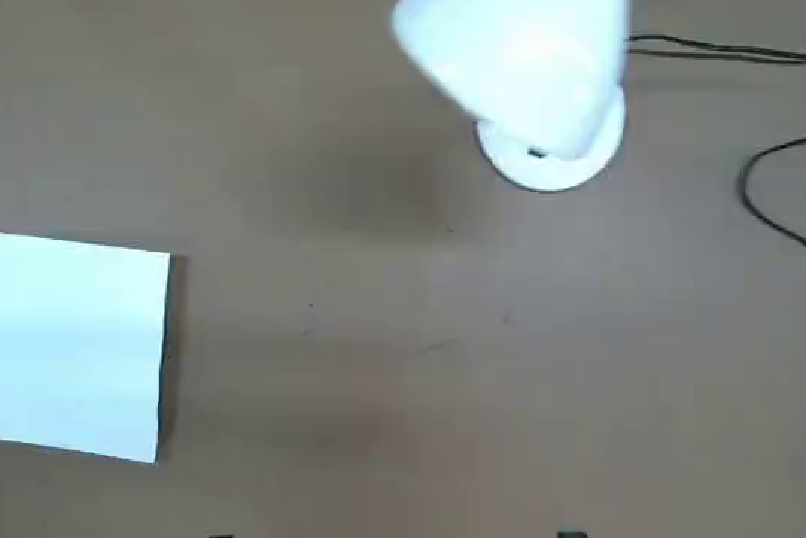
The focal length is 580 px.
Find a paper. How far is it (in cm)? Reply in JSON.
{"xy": [60, 319], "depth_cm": 57.0}
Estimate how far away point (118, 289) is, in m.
0.566
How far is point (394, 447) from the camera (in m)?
0.576
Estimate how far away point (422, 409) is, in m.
0.573
